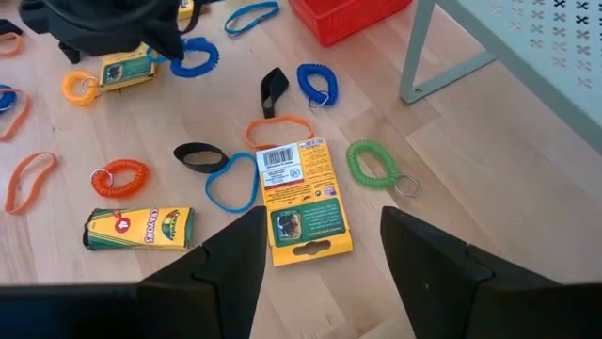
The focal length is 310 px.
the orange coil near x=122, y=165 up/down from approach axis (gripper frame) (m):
0.056 down
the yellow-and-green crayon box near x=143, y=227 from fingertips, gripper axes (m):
0.156 to the left, then 0.094 down, then 0.148 forward
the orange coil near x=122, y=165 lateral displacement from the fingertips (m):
0.201 to the left
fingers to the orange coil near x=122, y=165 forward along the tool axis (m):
0.209
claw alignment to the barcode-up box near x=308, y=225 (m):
0.004 to the left, then 0.086 down
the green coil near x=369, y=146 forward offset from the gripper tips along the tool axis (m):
0.194
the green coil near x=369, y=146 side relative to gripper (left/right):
right
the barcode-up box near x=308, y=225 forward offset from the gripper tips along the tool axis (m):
0.139
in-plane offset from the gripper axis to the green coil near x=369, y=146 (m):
0.057 to the right, then 0.030 down
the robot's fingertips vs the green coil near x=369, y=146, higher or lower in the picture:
lower
